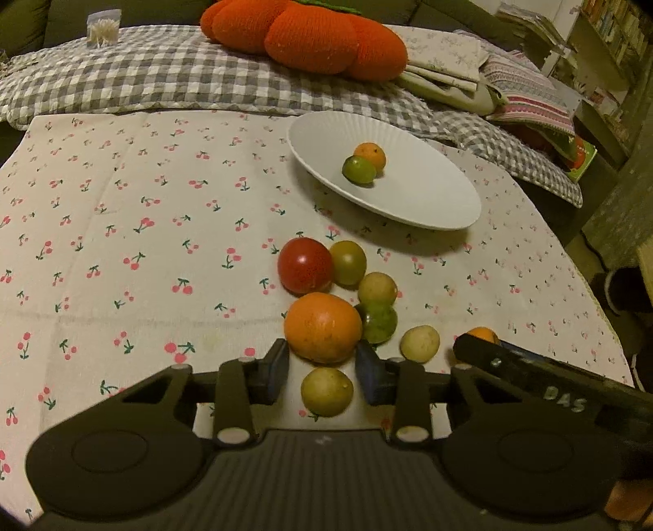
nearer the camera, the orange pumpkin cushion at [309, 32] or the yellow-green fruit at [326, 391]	The yellow-green fruit
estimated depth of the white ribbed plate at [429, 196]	32 centimeters
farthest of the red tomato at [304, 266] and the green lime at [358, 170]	The green lime
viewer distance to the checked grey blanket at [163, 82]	29 centimeters
